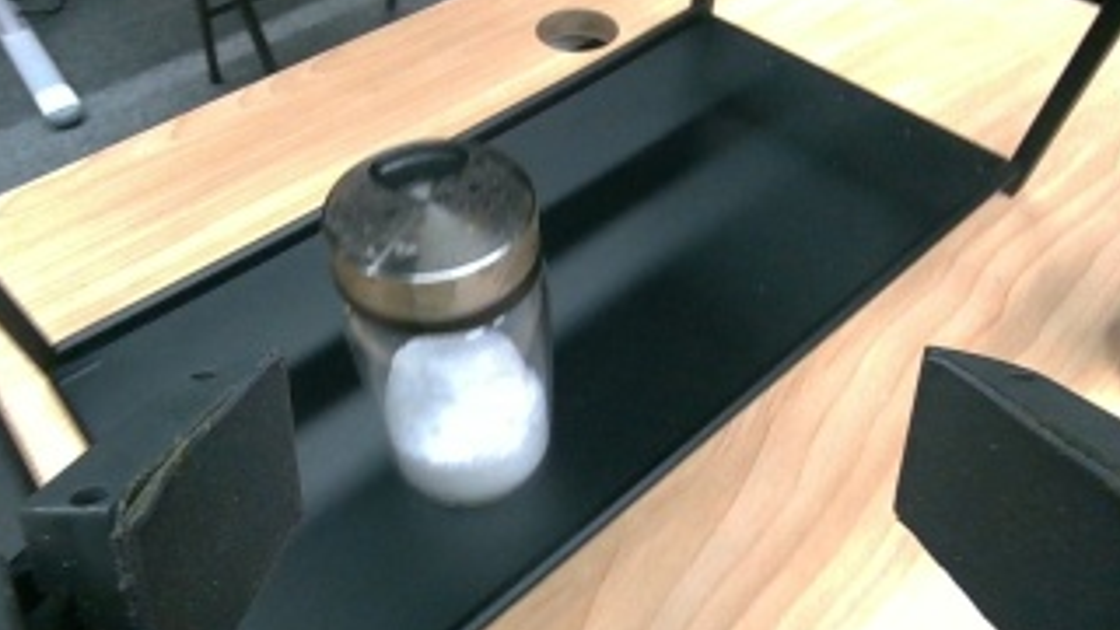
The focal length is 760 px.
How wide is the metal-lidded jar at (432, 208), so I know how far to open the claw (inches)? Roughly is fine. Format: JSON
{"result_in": 2}
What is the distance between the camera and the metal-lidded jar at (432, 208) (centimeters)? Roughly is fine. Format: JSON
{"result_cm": 19}
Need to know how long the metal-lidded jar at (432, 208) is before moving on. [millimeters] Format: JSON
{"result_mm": 109}
